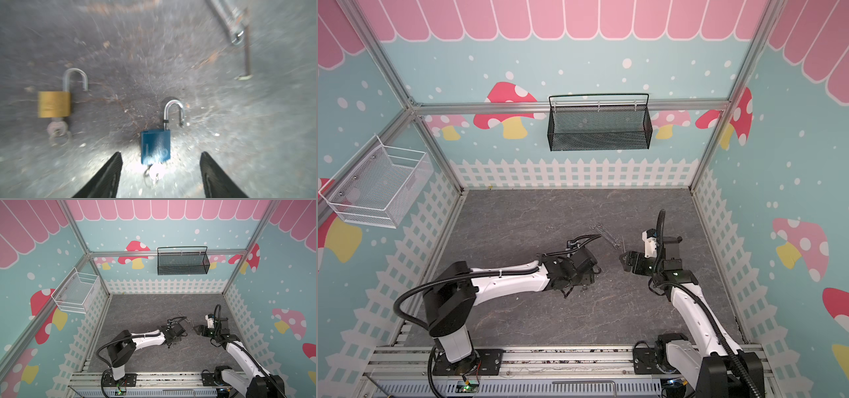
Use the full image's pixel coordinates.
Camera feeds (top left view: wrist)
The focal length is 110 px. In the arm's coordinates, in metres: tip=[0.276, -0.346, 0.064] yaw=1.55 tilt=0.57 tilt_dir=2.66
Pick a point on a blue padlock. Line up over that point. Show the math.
Blue padlock: at (155, 145)
Where the gripper would land: (149, 142)
Offset right in the image ≈ 0.007 m
Offset up in the image ≈ -0.004 m
Image right, in the arm's axes = (cos(yaw), sin(yaw)) = (cos(1.55), sin(1.55)) = (0.021, 1.000)
Image up, in the arm's axes = (-sin(yaw), cos(yaw)) = (-1.000, 0.021)
Move = offset right × image right + offset up × image up = 0.007 × (0.021, 1.000) + (-0.004) × (-1.000, 0.021) = (0.004, 0.007) m
Target = tip + move = (0.276, -0.346) + (0.004, 0.007) = (0.280, -0.339) m
Length of the move = √(0.004² + 0.007²) = 0.008 m
Lined up already (within 0.02 m)? 0.008 < 0.02, so yes
